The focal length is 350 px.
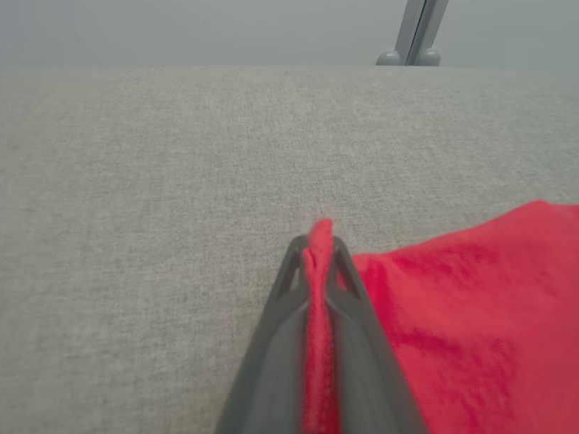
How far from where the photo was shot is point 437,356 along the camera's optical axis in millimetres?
92

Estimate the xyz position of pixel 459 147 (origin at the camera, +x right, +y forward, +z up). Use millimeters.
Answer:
(90, 176, 37)

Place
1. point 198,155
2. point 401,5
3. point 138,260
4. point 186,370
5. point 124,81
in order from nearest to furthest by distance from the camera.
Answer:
point 186,370 < point 138,260 < point 198,155 < point 124,81 < point 401,5

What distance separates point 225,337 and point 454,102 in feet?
0.65

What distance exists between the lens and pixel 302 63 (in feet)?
1.75

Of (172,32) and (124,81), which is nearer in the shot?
(124,81)

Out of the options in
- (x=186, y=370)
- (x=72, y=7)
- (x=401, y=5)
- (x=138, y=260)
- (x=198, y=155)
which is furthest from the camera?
(x=401, y=5)

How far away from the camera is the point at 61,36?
18.06 inches

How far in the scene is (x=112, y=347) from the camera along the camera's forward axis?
0.10m

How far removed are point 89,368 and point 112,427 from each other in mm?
18

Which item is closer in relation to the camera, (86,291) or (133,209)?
(86,291)

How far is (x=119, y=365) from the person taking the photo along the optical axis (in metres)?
0.10

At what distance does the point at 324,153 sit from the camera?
0.17 meters

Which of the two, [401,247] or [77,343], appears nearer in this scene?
[77,343]

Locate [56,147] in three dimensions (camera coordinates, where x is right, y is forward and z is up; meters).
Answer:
(-0.105, 0.166, 0.032)

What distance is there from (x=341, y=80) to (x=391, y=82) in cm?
3.5

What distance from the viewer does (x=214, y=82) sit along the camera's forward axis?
8.56 inches

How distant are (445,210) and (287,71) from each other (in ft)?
0.48

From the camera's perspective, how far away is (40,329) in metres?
0.11

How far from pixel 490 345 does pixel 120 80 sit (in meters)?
0.23

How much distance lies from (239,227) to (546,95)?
24.3 centimetres

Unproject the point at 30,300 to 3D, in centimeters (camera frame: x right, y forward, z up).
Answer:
(-8.0, 11.3, -2.6)

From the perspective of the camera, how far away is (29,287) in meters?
0.12
